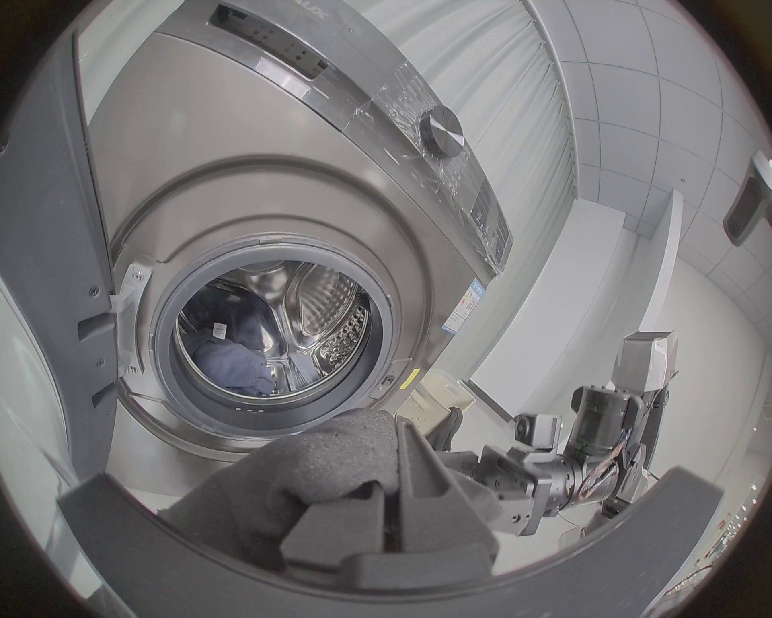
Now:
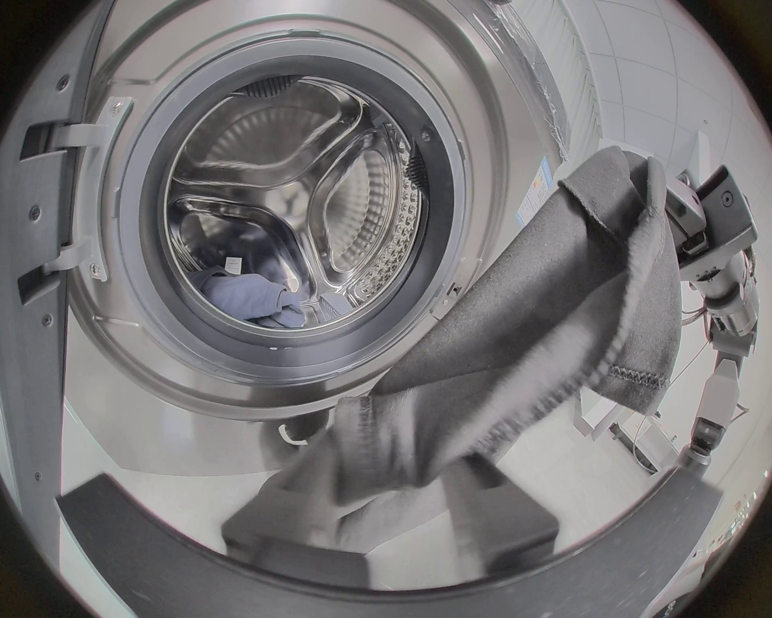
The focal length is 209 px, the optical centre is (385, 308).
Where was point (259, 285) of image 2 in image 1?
[242, 359]
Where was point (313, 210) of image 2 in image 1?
[288, 290]
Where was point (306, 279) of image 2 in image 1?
[278, 340]
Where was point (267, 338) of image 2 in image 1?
[246, 404]
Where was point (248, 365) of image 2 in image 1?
[234, 427]
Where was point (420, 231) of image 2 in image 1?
[365, 337]
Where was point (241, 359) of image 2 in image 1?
[229, 423]
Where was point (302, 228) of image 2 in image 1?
[279, 301]
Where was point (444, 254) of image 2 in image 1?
[376, 362]
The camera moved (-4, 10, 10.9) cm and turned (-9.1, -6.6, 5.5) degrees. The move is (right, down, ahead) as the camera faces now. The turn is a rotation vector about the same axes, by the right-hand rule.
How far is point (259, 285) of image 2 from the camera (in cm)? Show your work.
Same point in image 1: (242, 359)
Lens distortion: too large to triangulate
Estimated depth ~ 28.6 cm
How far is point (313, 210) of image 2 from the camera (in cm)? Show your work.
Same point in image 1: (288, 290)
Lens distortion: too large to triangulate
Estimated depth ~ 39.3 cm
